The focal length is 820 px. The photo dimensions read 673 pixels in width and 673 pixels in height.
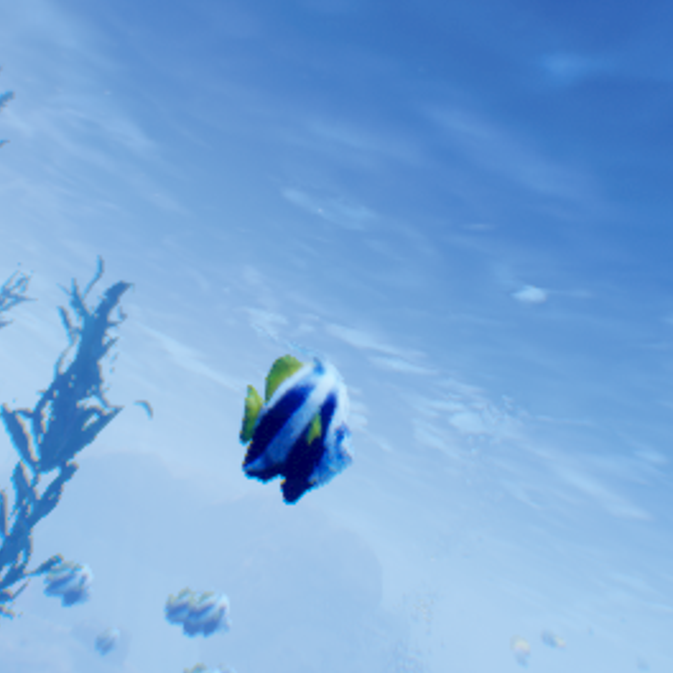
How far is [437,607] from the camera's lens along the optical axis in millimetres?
84614

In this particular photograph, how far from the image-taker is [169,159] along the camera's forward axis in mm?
18263

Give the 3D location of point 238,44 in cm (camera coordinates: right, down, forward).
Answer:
(-165, -494, 1309)

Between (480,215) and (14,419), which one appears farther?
(480,215)

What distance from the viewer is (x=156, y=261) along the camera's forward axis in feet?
83.1

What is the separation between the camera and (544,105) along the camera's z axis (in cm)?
1149

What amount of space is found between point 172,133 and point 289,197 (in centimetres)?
288

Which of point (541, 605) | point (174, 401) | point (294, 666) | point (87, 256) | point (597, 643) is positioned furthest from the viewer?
point (597, 643)

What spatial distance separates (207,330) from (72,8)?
16.8 m

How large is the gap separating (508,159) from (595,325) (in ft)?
17.9

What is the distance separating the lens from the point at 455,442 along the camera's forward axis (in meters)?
29.5

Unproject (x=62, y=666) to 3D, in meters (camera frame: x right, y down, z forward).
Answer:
(-8.25, 9.61, 26.35)

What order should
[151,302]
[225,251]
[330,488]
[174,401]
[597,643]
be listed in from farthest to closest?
[597,643] → [330,488] → [174,401] → [151,302] → [225,251]

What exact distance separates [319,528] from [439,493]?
5972mm

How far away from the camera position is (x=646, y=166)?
38.9 ft

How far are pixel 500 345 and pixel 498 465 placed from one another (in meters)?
10.7

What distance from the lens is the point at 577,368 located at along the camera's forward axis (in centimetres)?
1948

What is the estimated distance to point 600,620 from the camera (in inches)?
1965

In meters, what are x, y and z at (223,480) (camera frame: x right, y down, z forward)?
(-5.82, 6.99, 43.36)

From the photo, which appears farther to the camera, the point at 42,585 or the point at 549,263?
the point at 42,585

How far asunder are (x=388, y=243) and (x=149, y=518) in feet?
76.3

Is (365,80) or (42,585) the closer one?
(365,80)

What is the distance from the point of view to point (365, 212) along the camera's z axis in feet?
54.9
